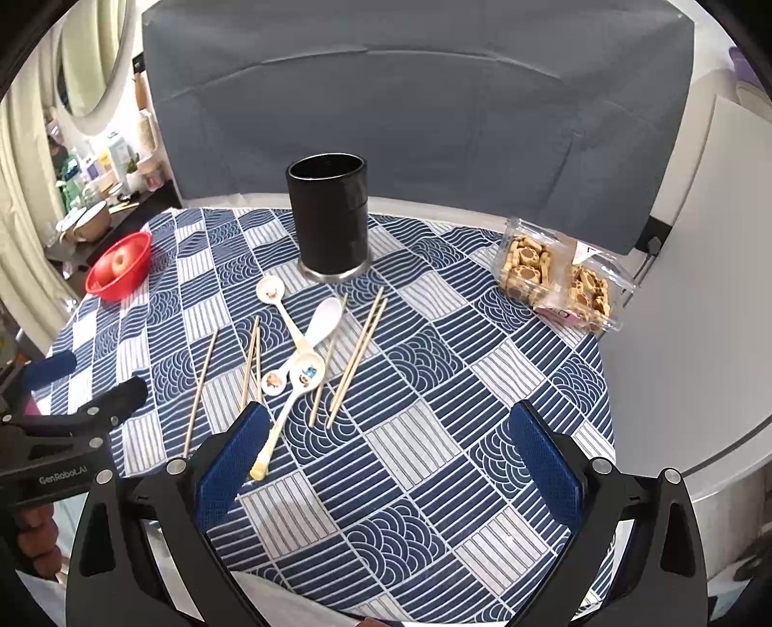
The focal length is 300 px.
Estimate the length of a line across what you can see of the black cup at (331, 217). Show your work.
Real span ≈ 9.7 cm
Edge pixels: (293, 219), (367, 216)
Span in pixels = √((367 − 293)² + (219 − 216)²) = 74 px
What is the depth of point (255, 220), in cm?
54.0
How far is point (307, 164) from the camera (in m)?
0.361
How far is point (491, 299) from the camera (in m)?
0.398
